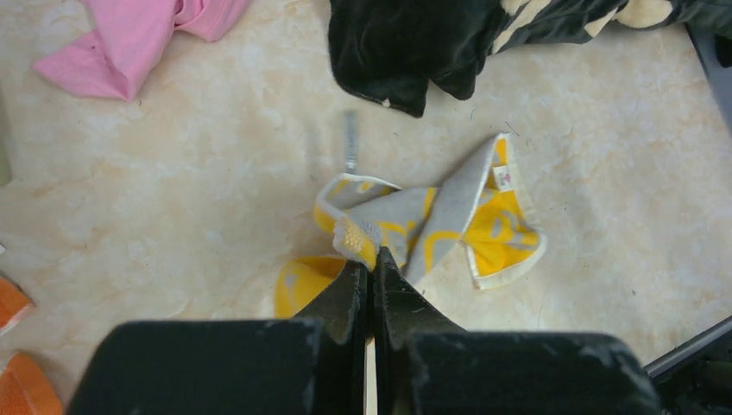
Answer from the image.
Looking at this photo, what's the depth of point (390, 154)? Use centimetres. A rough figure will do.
About 41 centimetres.

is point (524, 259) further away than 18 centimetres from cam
yes

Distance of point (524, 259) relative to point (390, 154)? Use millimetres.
195 millimetres

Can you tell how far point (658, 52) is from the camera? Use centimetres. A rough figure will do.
It's about 55 centimetres away.

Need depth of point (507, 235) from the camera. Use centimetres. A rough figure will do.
Somewhere near 42 centimetres.

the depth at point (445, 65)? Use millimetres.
That's 363 millimetres.

